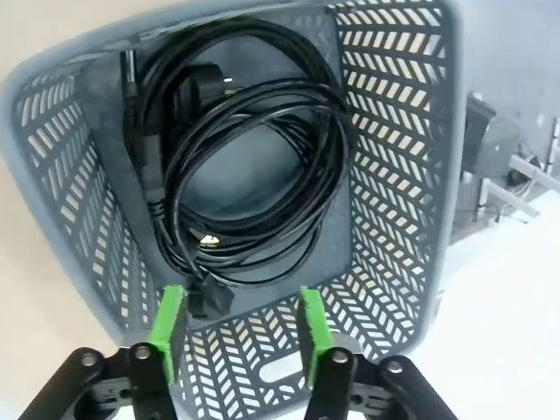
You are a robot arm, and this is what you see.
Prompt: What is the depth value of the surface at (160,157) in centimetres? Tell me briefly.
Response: Looking through the camera, the surface at (160,157) is about 21.9 cm away.

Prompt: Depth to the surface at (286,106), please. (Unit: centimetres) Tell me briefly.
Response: The camera sees the surface at (286,106) at a depth of 24.4 cm.

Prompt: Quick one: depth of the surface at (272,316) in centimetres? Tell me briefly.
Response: Seen from the camera, the surface at (272,316) lies at a depth of 35.6 cm.

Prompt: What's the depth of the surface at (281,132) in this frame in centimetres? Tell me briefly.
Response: From the viewpoint of this photo, the surface at (281,132) is 26.8 cm away.

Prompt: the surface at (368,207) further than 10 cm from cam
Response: yes

